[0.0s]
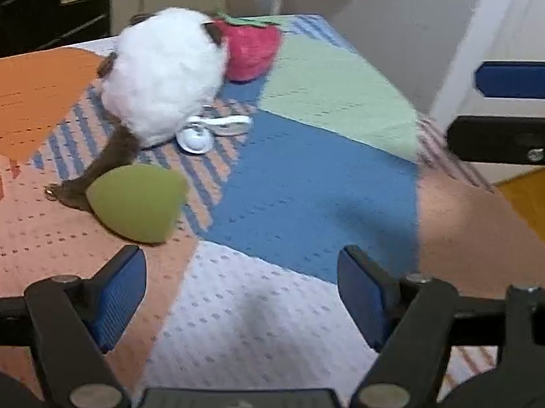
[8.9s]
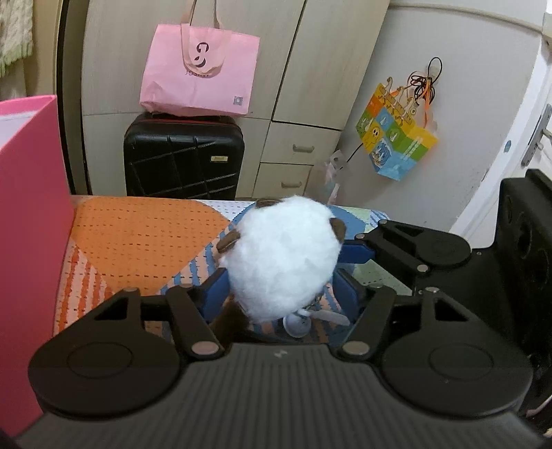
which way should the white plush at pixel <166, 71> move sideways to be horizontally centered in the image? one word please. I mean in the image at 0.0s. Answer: Right.
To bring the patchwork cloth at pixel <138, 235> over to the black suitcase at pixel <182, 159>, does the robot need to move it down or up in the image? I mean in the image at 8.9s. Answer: Up.
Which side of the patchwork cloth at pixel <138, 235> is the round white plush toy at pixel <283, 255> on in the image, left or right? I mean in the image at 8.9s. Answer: Right.
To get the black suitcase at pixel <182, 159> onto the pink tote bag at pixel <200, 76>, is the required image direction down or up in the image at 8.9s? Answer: Up.
